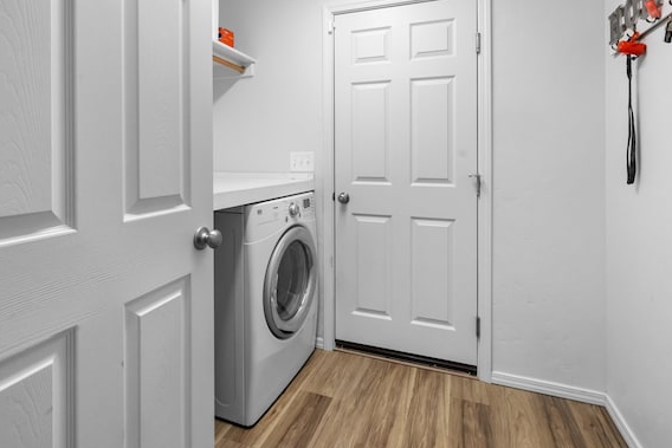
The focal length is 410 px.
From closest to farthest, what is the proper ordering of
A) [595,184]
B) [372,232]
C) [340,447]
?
[340,447] < [595,184] < [372,232]

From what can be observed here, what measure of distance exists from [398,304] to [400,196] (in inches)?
23.4

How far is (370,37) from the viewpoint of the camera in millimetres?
2227

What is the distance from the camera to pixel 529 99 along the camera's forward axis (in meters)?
1.95

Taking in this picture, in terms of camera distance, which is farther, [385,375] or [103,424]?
[385,375]

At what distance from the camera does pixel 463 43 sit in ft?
6.74

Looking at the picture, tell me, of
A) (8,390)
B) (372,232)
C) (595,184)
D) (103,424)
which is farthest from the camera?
(372,232)

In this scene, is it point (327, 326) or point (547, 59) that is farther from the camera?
point (327, 326)

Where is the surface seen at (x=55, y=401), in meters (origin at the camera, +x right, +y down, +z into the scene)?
(-0.45, 0.29, 0.65)

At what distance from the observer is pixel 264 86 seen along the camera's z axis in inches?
97.5

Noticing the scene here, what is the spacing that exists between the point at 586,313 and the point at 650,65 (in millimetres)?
1075

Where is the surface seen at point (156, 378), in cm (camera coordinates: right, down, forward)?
(-39, 34, 88)

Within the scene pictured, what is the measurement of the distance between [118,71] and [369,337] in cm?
192

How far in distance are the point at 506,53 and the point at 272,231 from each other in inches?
55.0

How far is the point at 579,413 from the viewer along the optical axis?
1797 millimetres

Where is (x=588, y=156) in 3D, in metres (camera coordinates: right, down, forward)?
(1.14, -0.30, 1.86)

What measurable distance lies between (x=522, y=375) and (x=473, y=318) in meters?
0.35

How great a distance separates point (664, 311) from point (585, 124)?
3.00ft

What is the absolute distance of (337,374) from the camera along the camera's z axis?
212 centimetres

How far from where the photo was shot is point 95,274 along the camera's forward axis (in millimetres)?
709

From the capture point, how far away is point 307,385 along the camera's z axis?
6.56 feet

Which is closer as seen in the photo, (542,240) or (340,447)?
(340,447)

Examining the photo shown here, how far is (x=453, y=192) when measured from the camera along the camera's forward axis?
2.11 m
